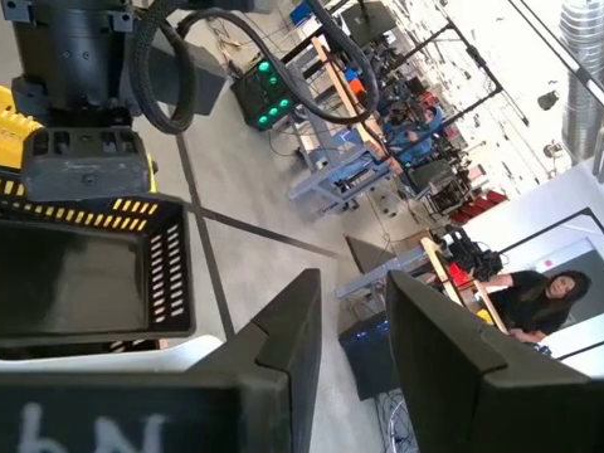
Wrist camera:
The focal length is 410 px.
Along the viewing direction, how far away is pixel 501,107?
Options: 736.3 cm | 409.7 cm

409.7 cm

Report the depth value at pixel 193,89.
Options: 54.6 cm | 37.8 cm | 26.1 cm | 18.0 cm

26.1 cm

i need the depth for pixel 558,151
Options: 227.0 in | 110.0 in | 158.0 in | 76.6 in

158.0 in

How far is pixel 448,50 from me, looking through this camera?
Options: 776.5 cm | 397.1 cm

397.1 cm

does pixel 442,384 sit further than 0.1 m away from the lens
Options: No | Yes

No

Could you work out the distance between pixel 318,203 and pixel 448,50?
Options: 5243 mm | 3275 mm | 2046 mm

2046 mm

